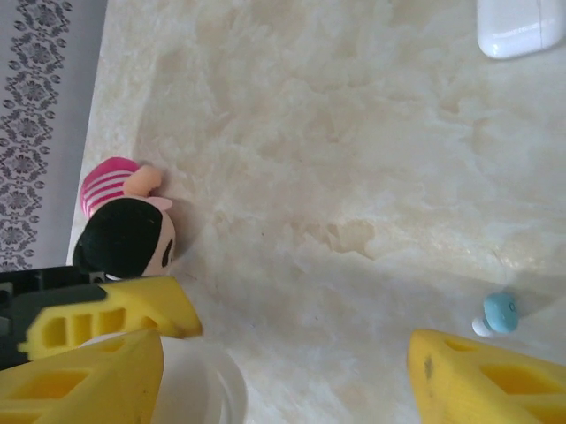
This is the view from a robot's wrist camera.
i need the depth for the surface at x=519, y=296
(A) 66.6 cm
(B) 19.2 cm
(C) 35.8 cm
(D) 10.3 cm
(B) 19.2 cm
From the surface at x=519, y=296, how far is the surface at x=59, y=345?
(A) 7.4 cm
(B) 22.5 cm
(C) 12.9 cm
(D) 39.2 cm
(B) 22.5 cm
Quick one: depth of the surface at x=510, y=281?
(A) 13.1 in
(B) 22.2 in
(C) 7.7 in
(C) 7.7 in
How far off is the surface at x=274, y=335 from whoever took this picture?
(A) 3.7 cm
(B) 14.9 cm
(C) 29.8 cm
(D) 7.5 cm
(C) 29.8 cm
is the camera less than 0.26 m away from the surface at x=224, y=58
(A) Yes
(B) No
(B) No
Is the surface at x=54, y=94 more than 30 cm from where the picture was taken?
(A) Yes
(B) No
(A) Yes
